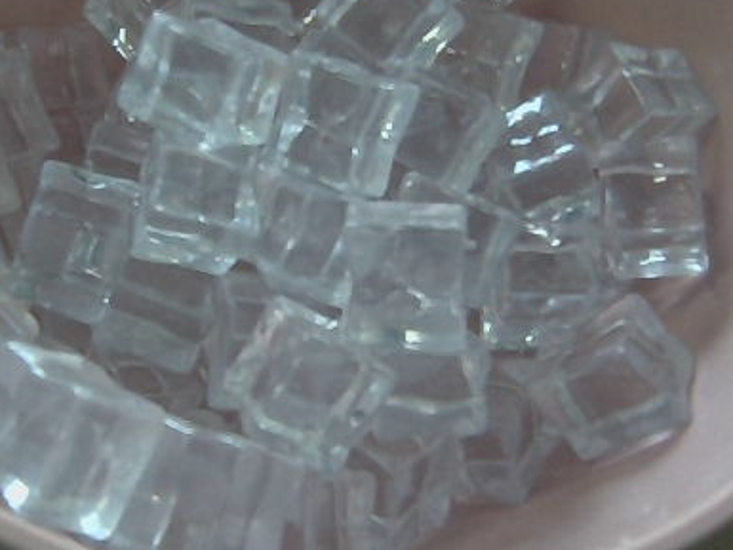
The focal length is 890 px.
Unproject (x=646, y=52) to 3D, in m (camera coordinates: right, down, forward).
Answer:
(0.063, -0.051, 0.206)

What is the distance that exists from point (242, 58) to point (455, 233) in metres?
0.053

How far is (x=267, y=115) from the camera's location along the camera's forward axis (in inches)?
6.86

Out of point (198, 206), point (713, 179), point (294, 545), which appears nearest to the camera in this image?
point (294, 545)

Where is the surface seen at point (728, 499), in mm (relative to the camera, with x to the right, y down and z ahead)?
(48, 30, 123)

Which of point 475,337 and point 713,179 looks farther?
point 713,179

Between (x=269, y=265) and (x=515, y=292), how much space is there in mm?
52

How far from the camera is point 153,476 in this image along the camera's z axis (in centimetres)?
13.9

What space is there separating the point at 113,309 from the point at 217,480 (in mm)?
50

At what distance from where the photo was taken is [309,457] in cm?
15.8

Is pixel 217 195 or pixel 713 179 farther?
pixel 713 179

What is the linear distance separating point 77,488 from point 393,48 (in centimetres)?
11.3

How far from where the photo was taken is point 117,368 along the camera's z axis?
0.587ft

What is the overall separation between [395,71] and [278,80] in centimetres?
3.0

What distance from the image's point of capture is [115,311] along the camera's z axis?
176mm

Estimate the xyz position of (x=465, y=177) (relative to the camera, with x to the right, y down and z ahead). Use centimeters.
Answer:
(2.1, -2.1, 19.1)

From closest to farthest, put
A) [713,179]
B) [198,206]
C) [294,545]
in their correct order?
[294,545]
[198,206]
[713,179]

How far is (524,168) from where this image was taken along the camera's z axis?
0.651 feet

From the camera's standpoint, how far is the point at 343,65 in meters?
0.176

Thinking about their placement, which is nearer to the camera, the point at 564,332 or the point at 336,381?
the point at 336,381

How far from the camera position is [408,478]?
0.573 ft

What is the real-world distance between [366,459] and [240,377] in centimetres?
2.8

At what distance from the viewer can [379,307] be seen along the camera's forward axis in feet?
0.534
